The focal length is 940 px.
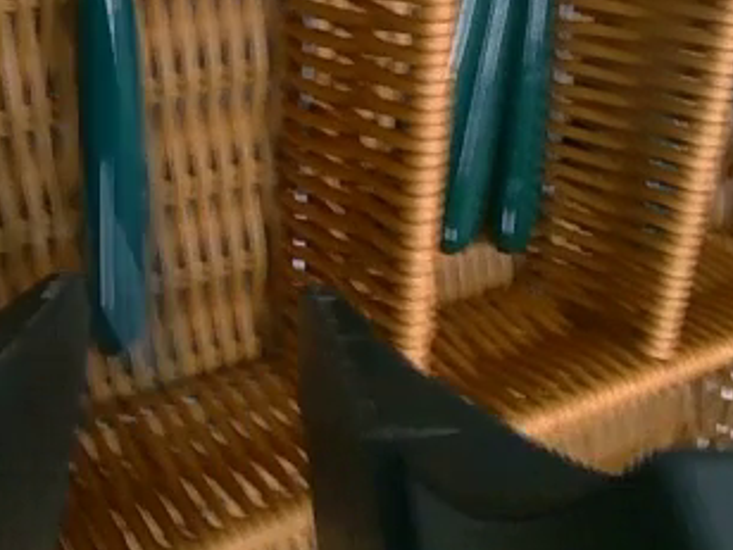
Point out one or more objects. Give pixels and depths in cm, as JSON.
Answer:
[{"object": "teal-handled utensil", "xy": [105, 163], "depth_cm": 18.3}]

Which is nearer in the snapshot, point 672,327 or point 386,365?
point 386,365

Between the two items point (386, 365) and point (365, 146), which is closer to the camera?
point (386, 365)

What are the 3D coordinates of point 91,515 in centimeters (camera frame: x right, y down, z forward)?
(-5.5, 4.8, 18.5)

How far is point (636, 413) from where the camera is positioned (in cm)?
35.8

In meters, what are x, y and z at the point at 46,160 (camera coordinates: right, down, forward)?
(-0.065, -0.023, 0.184)

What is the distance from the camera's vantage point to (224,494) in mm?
195

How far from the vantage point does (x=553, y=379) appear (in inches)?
9.56

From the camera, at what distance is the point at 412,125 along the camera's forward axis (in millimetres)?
177

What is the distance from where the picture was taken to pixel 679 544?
0.04 meters

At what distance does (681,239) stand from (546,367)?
45mm

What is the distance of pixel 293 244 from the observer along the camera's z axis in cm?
22.1

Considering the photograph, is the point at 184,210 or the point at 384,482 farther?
the point at 184,210

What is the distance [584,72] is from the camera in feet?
0.82

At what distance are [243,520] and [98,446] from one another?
0.04 metres

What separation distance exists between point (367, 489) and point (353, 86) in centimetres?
12.5

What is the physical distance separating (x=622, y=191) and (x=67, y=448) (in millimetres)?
165

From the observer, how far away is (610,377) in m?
0.25
